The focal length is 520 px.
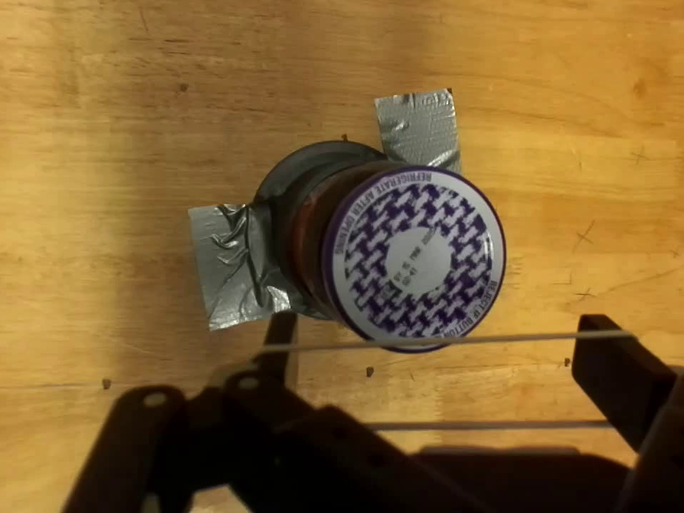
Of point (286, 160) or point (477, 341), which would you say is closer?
point (286, 160)

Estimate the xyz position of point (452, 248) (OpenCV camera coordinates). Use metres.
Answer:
(0.038, -0.003, 0.179)

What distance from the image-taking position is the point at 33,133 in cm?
26.4

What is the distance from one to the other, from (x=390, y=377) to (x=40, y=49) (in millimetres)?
264

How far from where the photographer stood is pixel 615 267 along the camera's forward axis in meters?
0.35

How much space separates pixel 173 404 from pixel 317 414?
0.03m

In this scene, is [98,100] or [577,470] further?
[98,100]

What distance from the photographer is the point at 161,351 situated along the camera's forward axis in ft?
0.97

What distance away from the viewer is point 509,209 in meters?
0.33

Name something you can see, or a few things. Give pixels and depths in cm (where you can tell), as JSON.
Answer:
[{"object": "brown cup", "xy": [415, 260], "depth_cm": 17.7}, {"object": "pale rubber band", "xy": [521, 337]}]

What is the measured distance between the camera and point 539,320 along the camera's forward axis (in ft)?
1.14

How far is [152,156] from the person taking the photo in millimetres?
278

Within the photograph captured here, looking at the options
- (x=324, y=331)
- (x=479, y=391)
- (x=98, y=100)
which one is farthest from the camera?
(x=479, y=391)

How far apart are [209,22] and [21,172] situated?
123mm

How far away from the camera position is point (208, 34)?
27.8 cm

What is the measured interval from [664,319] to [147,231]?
0.35 metres

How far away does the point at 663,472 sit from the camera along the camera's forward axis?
0.08 metres

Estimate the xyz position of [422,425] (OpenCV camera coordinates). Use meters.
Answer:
(0.052, 0.109, 0.337)
